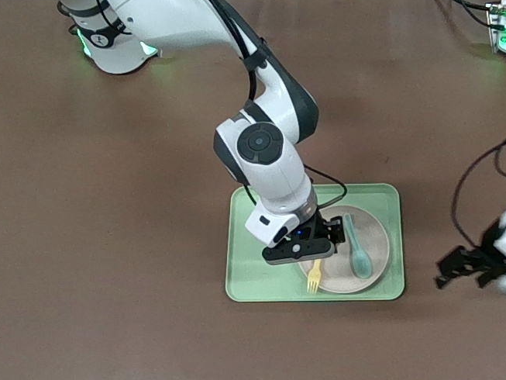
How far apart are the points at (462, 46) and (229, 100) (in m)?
0.614
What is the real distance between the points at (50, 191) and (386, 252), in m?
0.788
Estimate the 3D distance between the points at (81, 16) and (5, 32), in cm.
38.9
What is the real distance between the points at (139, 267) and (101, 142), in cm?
34.1
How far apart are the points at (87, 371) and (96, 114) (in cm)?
61.8
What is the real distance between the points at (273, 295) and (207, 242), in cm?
19.8
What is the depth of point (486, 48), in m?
1.312
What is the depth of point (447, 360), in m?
1.037
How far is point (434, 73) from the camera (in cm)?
129.3
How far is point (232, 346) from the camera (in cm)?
106.1
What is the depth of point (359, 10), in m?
1.347
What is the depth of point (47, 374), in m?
1.049
